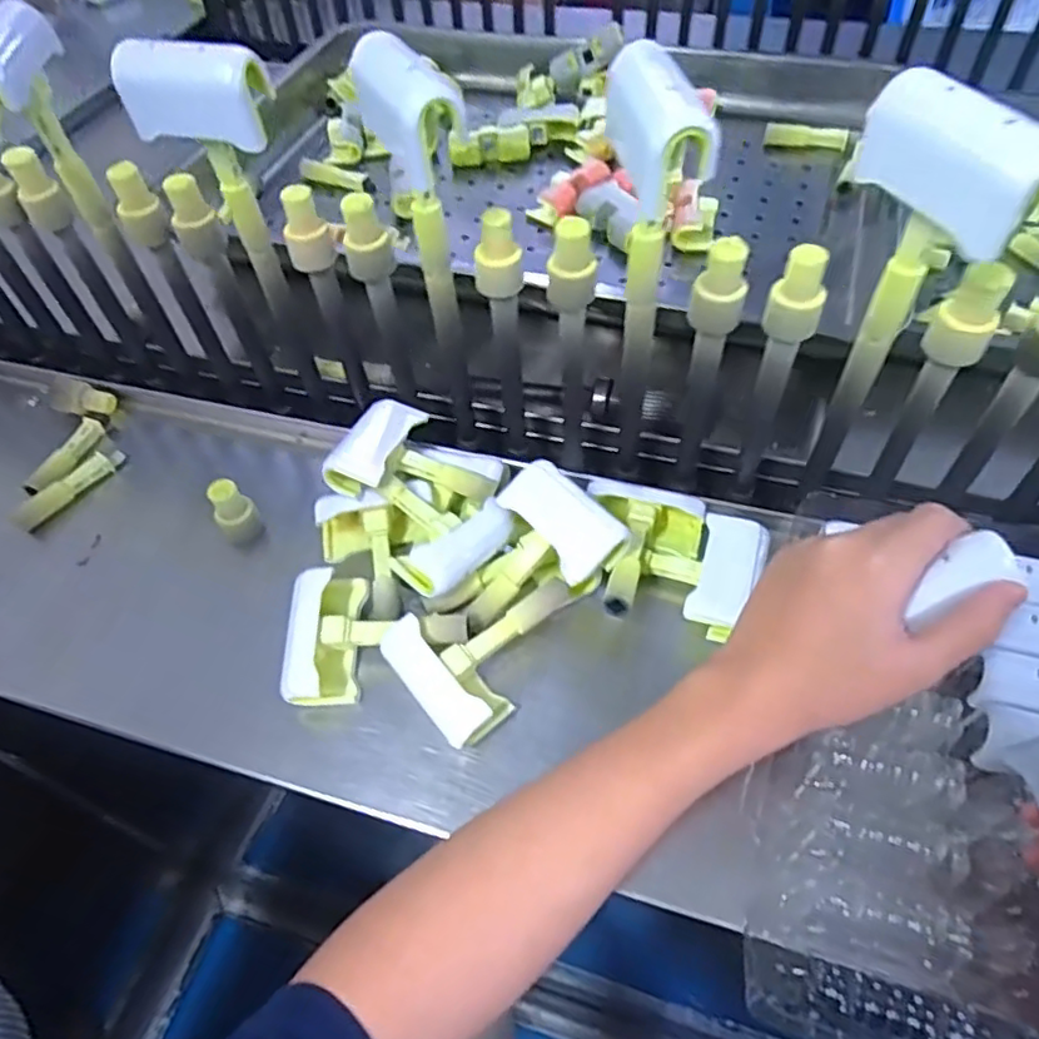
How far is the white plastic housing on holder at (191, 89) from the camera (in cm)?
35.3
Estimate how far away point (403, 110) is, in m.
0.31
